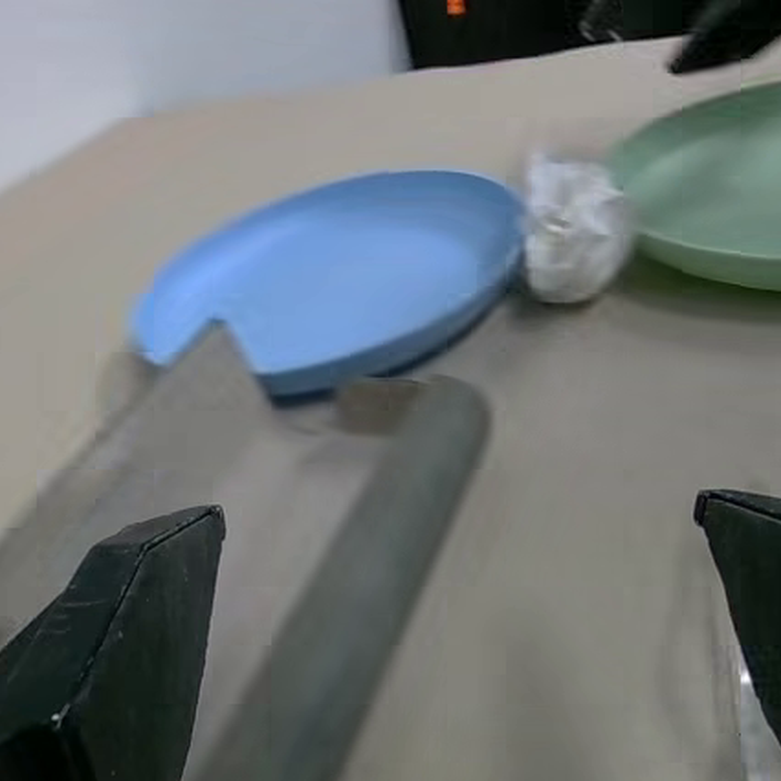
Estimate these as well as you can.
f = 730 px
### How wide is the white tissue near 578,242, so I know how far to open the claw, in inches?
Around 1.7in, I'd say.

